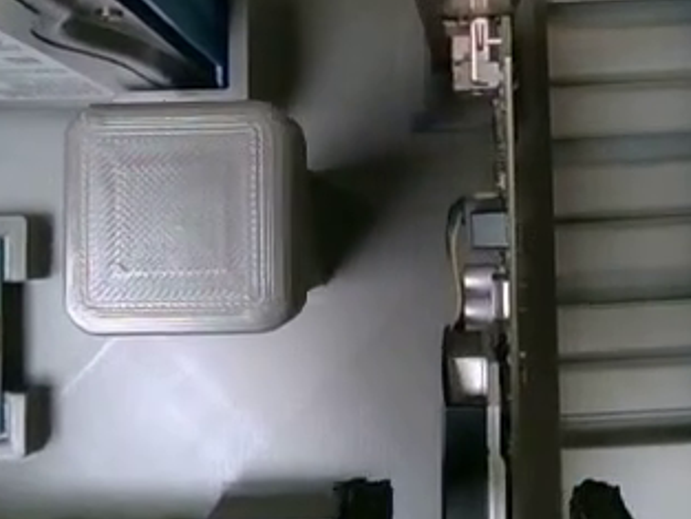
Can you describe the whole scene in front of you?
I'm looking down at a smooth grey surface with a pale, rounded-square object on it, its face covered in a fine ridged pattern. To the right, a dark rail with small metallic parts runs alongside a row of pale horizontal slats that look like conveyor rollers. Part of a white and dark blue item shows at the top left, and dark shapes poke in at the bottom edge.
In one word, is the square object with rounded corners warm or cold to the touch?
Unknown
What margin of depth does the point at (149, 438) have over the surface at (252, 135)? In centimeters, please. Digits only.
14.5
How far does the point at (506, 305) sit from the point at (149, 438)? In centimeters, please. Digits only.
12.6
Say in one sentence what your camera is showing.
A view from above of a grey surface with a square, patterned object on the left and a dark-framed structure with pale slats on the right.
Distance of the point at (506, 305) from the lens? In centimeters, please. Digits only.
16.8
